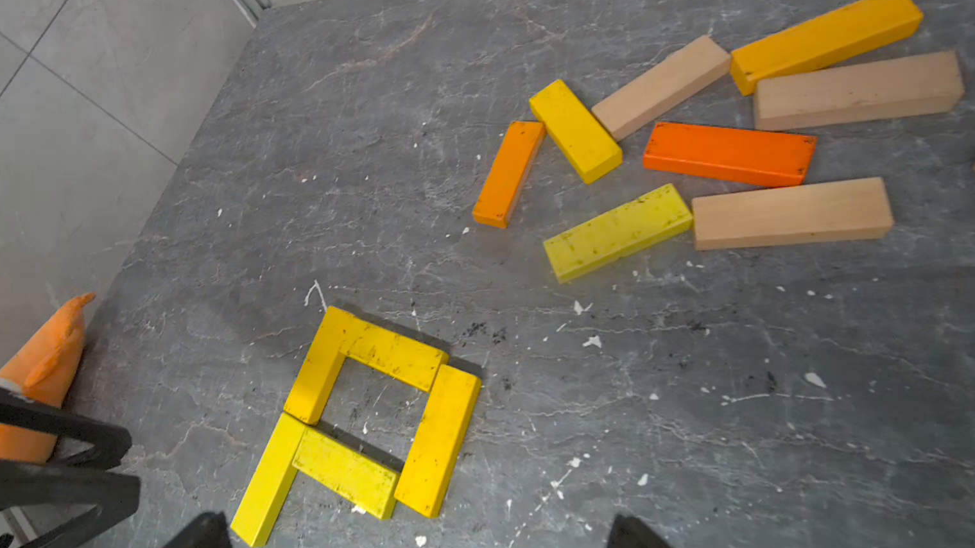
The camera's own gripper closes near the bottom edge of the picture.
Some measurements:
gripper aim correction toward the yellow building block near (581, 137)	11.8 centimetres right and 3.7 centimetres up
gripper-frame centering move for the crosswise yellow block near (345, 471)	5.8 centimetres left and 16.2 centimetres down
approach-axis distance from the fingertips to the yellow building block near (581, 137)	28.2 centimetres
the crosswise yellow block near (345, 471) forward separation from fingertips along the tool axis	16.2 centimetres
